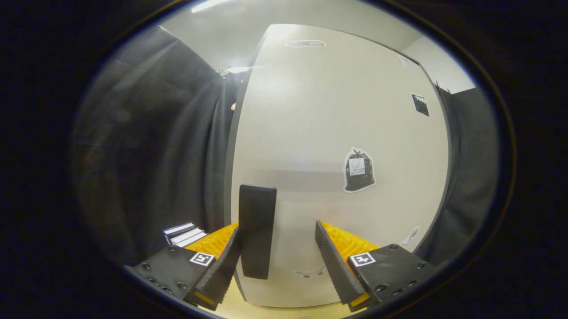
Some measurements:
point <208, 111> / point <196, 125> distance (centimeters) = 11.4
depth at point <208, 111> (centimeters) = 65.4
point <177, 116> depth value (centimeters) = 49.6
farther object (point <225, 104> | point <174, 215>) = point <225, 104>
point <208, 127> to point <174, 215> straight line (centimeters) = 55.3
